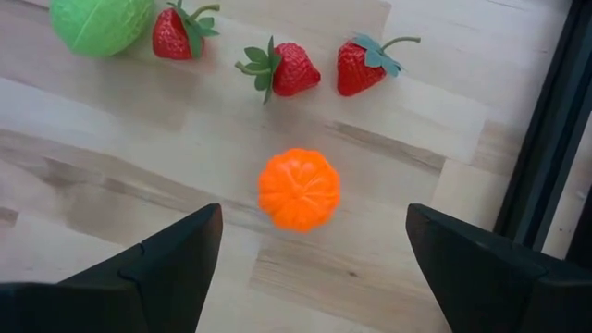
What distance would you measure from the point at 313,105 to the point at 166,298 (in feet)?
0.543

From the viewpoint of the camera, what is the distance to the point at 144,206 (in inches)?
8.42

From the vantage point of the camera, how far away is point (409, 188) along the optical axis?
0.212m

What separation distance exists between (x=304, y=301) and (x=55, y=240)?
7.30 inches

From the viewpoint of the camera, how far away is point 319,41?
209 millimetres

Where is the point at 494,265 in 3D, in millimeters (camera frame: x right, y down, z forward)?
(46, 23, 68)

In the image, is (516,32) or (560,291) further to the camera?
(516,32)

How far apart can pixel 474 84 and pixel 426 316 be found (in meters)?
0.168

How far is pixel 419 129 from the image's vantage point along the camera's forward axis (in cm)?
21.0

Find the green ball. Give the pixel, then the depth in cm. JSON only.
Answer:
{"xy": [100, 23], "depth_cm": 17.1}

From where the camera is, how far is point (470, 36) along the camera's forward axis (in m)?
0.207

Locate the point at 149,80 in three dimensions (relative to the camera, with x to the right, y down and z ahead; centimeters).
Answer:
(-10.2, -6.1, 21.1)

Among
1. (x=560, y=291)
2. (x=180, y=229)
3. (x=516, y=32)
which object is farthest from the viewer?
(x=516, y=32)

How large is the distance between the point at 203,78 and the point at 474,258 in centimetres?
19.3

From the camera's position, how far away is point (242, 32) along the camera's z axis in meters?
0.209

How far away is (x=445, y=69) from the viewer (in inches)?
8.20

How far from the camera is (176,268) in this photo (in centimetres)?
7.1

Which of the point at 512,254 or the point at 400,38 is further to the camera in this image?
the point at 400,38
